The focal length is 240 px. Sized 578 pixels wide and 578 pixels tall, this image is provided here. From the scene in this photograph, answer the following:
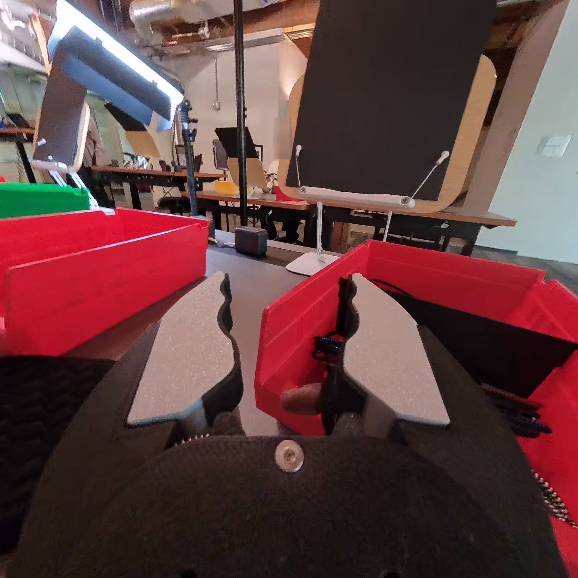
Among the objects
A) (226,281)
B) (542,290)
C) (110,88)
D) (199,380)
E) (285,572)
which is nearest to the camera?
(285,572)

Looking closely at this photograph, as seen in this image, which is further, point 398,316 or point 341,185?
point 341,185

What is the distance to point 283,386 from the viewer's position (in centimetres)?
18.4

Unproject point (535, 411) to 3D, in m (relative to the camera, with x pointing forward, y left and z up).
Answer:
(0.188, -0.191, -0.095)

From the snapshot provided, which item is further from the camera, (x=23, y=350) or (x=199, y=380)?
(x=23, y=350)

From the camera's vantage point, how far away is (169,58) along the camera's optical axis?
480.3cm

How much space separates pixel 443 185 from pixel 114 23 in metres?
6.16

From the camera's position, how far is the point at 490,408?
0.06m

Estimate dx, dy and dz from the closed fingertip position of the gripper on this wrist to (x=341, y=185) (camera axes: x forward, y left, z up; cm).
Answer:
(31.3, -9.9, 18.8)

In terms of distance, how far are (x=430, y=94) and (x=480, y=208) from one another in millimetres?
4659

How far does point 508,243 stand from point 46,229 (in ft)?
16.59

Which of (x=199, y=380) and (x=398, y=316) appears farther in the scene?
(x=398, y=316)

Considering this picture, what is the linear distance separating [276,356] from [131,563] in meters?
0.15

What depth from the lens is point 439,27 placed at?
380 mm

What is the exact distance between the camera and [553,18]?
3006 mm

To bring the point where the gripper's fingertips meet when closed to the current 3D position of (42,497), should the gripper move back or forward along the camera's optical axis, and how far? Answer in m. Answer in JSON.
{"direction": "back", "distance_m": 0.098}

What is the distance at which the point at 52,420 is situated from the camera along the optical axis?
169 millimetres

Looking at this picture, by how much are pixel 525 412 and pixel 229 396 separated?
234 millimetres

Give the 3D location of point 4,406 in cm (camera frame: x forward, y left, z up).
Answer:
(17.7, 20.7, -8.6)

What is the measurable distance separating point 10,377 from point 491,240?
5006 millimetres

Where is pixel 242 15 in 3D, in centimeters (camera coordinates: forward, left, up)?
(127.6, 24.6, 144.0)

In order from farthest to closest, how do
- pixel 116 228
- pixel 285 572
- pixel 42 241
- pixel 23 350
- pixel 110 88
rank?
pixel 110 88
pixel 116 228
pixel 42 241
pixel 23 350
pixel 285 572

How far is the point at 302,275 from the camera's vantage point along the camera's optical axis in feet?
1.66

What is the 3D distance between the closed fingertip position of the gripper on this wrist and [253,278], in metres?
0.33

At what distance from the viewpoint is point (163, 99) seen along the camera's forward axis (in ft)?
2.20

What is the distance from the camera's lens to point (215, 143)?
2903 millimetres

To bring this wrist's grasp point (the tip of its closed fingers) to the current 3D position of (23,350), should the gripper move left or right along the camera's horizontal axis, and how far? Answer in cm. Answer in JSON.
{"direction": "left", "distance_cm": 24.0}
